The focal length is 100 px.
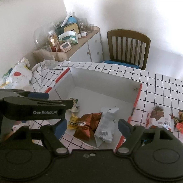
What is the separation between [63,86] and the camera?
390 mm

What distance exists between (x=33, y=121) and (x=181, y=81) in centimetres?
70.4

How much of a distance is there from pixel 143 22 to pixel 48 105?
1025 millimetres

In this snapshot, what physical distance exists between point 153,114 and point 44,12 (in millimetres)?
1062

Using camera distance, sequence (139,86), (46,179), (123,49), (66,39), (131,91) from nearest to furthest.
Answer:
1. (46,179)
2. (139,86)
3. (131,91)
4. (66,39)
5. (123,49)

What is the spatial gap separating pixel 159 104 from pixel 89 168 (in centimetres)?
37.8

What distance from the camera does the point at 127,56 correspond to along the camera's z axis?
102.3 centimetres

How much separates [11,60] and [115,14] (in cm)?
95.2

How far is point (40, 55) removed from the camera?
26.50 inches

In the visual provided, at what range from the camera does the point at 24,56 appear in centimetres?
64.6

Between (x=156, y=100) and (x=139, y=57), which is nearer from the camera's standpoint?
(x=156, y=100)

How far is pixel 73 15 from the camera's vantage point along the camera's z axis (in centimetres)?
91.2

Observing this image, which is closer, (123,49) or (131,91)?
(131,91)

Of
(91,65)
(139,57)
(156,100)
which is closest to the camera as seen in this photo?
(156,100)

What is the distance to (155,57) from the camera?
90.9cm

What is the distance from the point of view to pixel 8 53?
52.7 centimetres

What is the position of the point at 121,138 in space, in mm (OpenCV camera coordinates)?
(61, 93, 190)

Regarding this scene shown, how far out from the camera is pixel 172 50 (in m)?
0.754

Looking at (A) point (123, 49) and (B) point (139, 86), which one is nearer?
(B) point (139, 86)

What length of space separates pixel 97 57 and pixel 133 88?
2.612 feet

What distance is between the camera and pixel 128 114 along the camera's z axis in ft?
1.069

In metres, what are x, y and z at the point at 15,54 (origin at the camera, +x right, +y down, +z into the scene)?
(-0.547, -0.271, 0.577)

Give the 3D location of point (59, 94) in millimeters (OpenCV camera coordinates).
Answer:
(-119, 10, 384)
